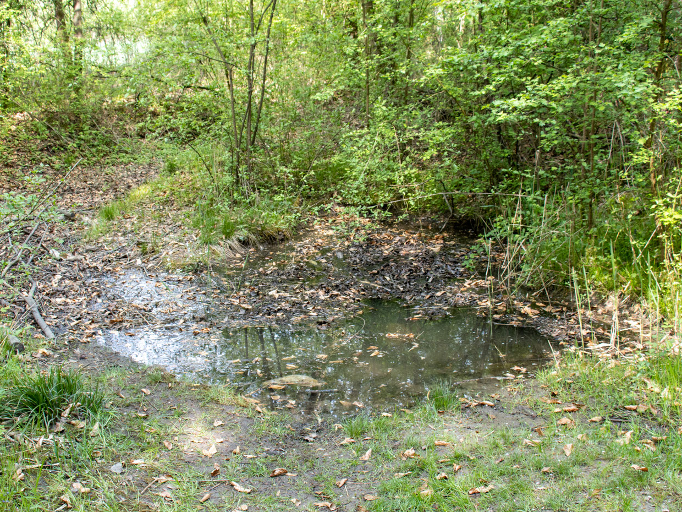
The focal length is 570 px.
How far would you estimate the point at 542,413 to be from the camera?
4811mm

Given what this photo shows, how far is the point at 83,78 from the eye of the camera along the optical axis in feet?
43.9

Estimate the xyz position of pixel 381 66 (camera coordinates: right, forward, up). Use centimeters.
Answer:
(74, 1083, 353)

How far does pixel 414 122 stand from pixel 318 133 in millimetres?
2065

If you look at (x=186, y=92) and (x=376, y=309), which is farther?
(x=186, y=92)

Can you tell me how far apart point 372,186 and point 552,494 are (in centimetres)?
686

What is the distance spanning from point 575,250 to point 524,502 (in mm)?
4852

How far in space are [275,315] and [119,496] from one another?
3.79 m

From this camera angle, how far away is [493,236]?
8.68m

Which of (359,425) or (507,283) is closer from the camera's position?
(359,425)

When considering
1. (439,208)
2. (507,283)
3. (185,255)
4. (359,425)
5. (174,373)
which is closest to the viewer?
(359,425)

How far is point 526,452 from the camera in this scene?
417 cm

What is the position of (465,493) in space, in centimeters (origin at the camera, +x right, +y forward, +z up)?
(80, 373, -155)

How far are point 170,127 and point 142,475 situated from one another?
9.56 m

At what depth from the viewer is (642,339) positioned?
595 cm

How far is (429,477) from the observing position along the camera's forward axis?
12.9 feet

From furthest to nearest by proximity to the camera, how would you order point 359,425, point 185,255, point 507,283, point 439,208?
1. point 439,208
2. point 185,255
3. point 507,283
4. point 359,425

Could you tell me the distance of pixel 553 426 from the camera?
4.53 metres

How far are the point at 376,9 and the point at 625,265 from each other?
6.12 metres

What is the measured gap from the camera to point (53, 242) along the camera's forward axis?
882cm

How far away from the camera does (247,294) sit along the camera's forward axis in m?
7.77

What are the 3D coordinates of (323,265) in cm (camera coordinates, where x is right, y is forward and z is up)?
(-30, 905, -15)

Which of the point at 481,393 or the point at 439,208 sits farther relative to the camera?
the point at 439,208
